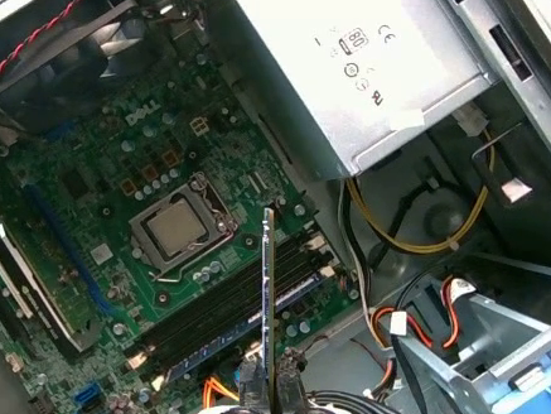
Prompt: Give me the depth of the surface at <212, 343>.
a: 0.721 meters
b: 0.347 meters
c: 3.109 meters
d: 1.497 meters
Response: b: 0.347 meters

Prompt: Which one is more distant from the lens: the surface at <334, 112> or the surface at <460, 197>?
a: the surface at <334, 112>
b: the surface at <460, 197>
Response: b: the surface at <460, 197>

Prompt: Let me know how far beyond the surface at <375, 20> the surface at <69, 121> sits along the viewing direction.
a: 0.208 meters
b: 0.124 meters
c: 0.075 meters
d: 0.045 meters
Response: b: 0.124 meters

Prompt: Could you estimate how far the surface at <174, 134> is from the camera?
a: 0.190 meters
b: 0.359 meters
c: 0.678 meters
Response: b: 0.359 meters

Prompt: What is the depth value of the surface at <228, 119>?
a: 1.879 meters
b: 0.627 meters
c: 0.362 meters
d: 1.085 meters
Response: c: 0.362 meters

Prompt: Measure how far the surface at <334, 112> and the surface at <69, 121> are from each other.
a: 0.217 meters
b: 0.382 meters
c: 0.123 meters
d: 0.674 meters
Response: a: 0.217 meters

